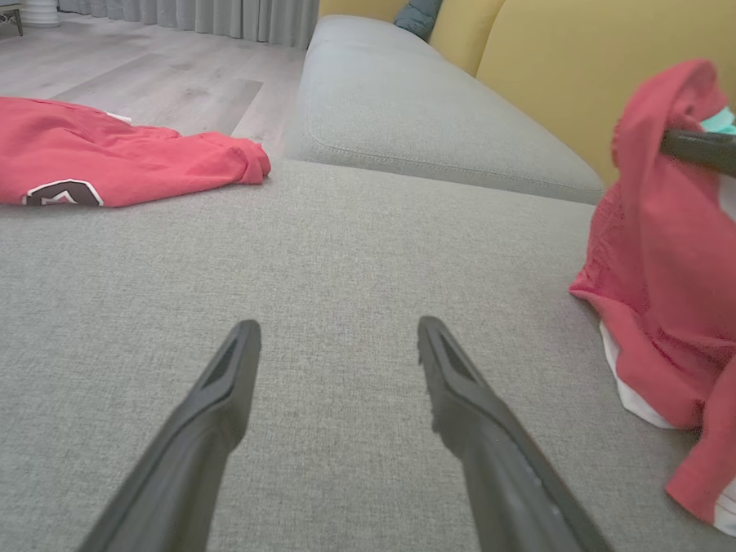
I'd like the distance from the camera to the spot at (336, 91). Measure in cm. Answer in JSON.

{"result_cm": 80.5}

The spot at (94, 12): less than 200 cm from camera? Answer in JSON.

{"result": false}

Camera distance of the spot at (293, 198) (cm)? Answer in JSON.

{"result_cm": 35.1}

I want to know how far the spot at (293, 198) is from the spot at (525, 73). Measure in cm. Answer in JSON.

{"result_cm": 109.3}

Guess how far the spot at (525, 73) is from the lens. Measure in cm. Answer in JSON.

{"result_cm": 117.6}

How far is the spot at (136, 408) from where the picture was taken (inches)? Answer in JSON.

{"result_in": 6.7}

